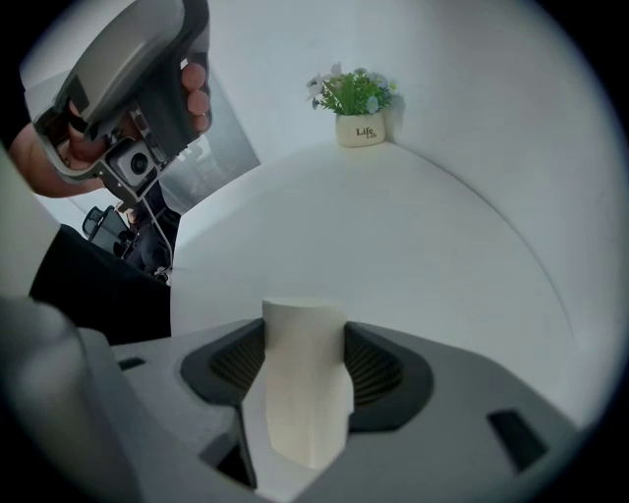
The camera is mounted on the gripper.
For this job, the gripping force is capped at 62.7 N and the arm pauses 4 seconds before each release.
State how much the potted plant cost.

I can't tell the plant's price from the photo.

What distance is the spot at (221, 143) from the camera at in centimetres? Just the number.

116

Depth of the spot at (251, 161) from the viewer in centimetres? Just the number.

138

Is the spot at (280, 170) nearer to the camera than the spot at (326, 346), or the other way round?

spot at (326, 346)

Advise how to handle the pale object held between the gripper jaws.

Keep a steady, moderate grip on both sides and lower it gently before opening the jaws.

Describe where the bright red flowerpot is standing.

The flowerpot is off-white, not red; it stands at the table's back edge.

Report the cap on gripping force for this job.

62.7 N

Which has the larger depth value, the spot at (403, 324) or the white table seen at (414, 236)?

white table seen at (414, 236)

